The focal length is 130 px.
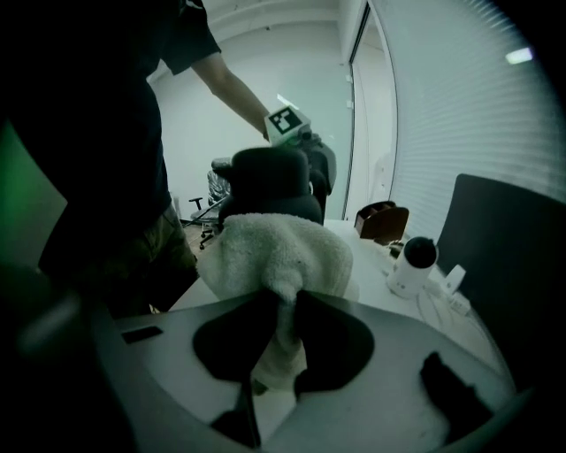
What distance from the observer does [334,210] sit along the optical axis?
1741mm

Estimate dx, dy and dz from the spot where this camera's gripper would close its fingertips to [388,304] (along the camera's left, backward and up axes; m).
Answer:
(-0.198, -0.082, -0.092)

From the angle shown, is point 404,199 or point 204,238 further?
point 204,238

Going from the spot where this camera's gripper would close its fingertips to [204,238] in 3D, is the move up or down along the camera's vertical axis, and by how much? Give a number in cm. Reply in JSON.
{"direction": "down", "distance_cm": 16.6}

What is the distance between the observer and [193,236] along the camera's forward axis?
223.1 centimetres

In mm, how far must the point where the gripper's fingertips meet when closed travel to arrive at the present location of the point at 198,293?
205

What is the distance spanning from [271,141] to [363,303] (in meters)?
0.349

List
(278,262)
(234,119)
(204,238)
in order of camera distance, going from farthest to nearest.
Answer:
(204,238), (234,119), (278,262)

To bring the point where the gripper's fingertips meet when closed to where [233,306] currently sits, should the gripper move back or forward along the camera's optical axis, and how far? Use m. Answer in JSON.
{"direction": "back", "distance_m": 0.043}

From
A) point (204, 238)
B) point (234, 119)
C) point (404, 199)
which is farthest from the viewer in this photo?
point (204, 238)

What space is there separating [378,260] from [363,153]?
1815mm

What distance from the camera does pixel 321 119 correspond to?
1.355 meters

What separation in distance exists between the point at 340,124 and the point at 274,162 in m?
1.808

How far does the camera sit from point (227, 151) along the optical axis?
74.38 inches

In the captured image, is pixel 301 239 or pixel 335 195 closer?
pixel 301 239

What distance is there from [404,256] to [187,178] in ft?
10.454

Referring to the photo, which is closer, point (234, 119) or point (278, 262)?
point (278, 262)

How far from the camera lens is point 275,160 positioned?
0.117 meters

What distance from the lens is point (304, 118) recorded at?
8.95 inches

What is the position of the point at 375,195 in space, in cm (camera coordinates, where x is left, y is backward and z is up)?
(-128.0, -165.6, 43.9)

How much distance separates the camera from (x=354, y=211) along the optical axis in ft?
5.974

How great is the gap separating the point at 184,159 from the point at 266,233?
10.223 ft

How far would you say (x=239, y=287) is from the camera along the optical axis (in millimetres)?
97

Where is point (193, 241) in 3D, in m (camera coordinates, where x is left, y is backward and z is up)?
(1.609, -2.069, -0.280)

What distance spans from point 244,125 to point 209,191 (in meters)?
1.253

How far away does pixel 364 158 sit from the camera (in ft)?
5.096

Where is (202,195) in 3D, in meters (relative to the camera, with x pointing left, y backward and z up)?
(1.584, -2.315, 0.582)
